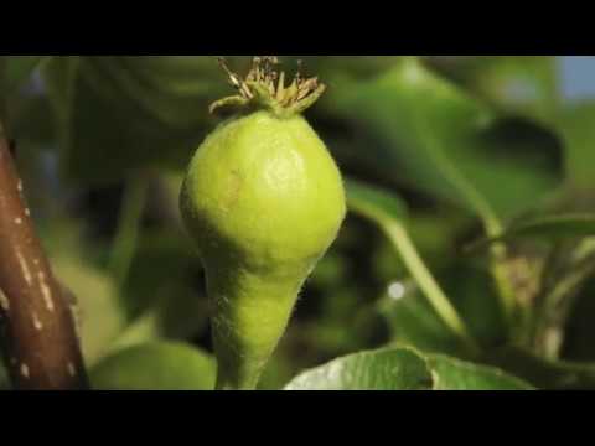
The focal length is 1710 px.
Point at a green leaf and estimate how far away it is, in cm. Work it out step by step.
Location: (404, 373)
Endpoints: (295, 378), (531, 388)
Apparent span = sqrt((531 - 295)**2 + (388 - 378)**2) = 236 px
Physical span ~ 3.2 cm
Depth = focal length * physical span / apparent span = 1710 * 3.2 / 236 = 23.2 cm
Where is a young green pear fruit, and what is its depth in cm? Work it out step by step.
Location: (260, 217)
Endpoints: (241, 388), (273, 58)
Apparent span = sqrt((273 - 241)**2 + (388 - 58)**2) = 332 px
Physical span ~ 3.8 cm
Depth = focal length * physical span / apparent span = 1710 * 3.8 / 332 = 19.6 cm
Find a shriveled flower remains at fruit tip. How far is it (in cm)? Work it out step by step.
Location: (270, 88)
Endpoints: (231, 83), (322, 92)
Apparent span = sqrt((322 - 231)**2 + (92 - 83)**2) = 91 px
Physical span ~ 1.1 cm
Depth = focal length * physical span / apparent span = 1710 * 1.1 / 91 = 20.7 cm
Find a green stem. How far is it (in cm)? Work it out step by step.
Location: (429, 284)
Endpoints: (387, 222), (476, 353)
Apparent span = sqrt((476 - 387)**2 + (353 - 222)**2) = 158 px
Physical span ~ 2.8 cm
Depth = focal length * physical span / apparent span = 1710 * 2.8 / 158 = 30.3 cm
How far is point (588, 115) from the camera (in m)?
0.401
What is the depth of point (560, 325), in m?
0.304
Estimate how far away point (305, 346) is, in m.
0.408
